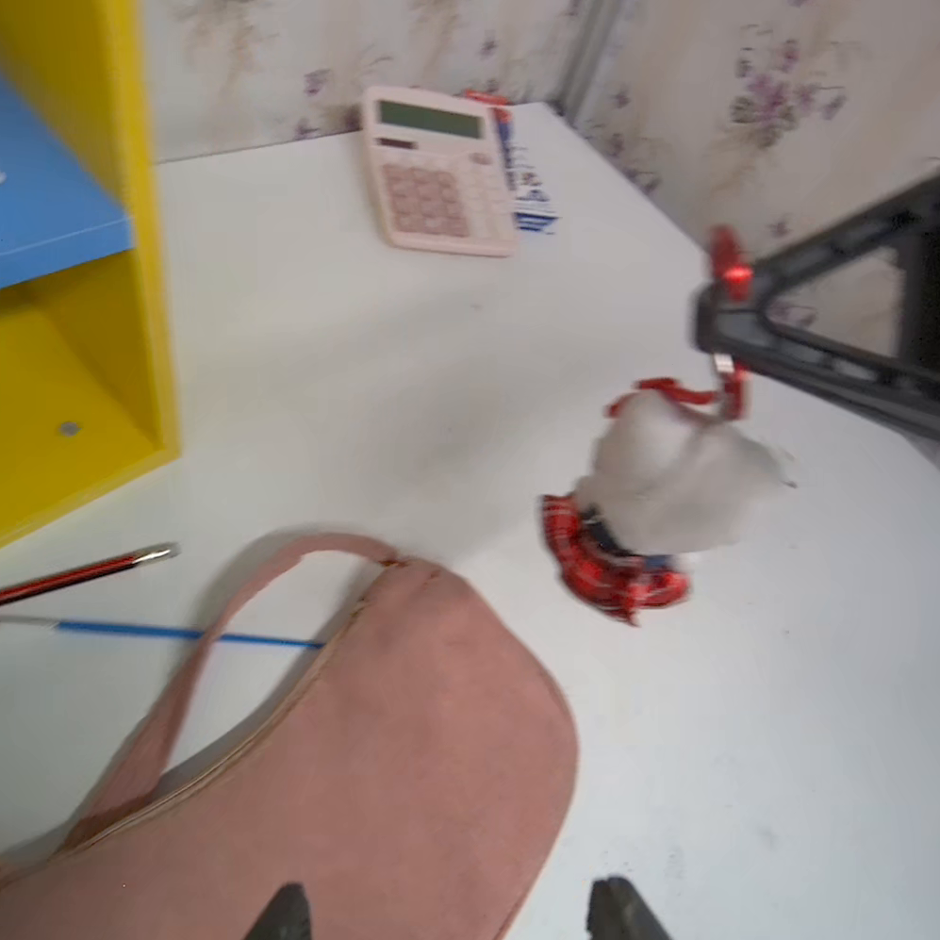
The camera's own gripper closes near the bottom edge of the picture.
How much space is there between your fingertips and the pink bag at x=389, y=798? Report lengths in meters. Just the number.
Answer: 0.196
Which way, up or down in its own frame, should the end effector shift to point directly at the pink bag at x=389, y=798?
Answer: down
